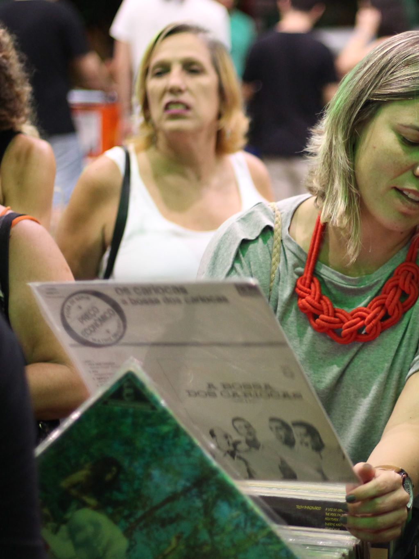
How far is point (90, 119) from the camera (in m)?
9.82
